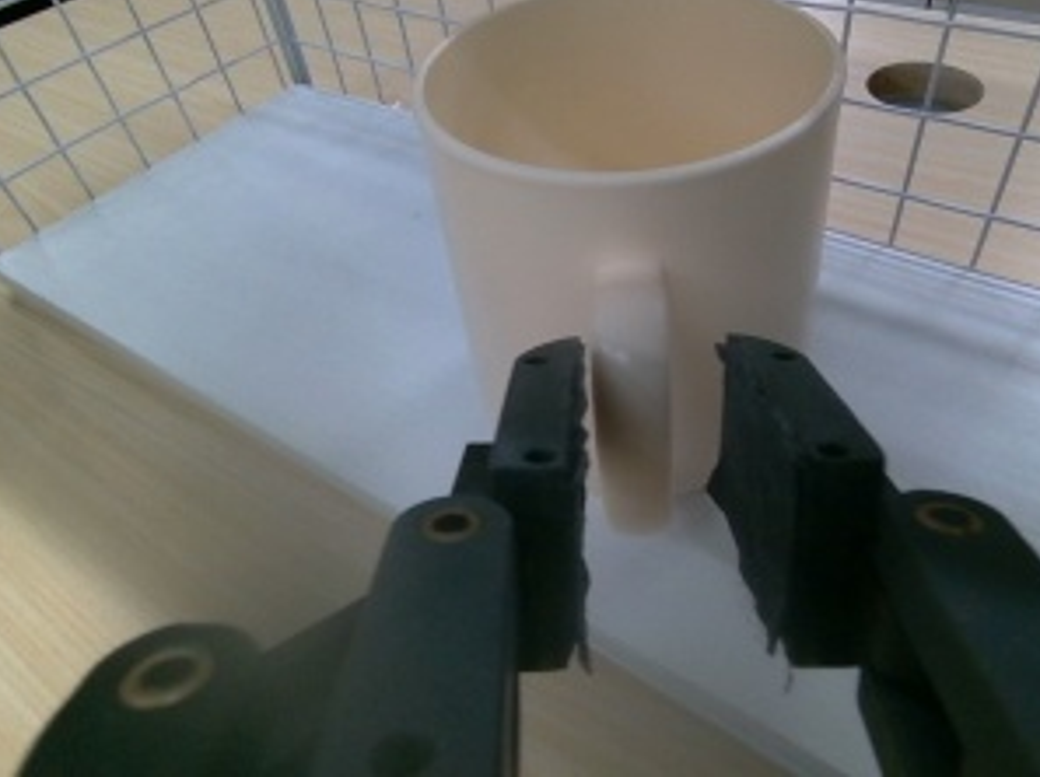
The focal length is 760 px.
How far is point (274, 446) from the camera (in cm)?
21.2
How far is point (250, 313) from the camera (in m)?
0.244
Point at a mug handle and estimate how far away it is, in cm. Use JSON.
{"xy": [632, 309], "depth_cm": 10.3}
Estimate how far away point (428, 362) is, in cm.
22.1
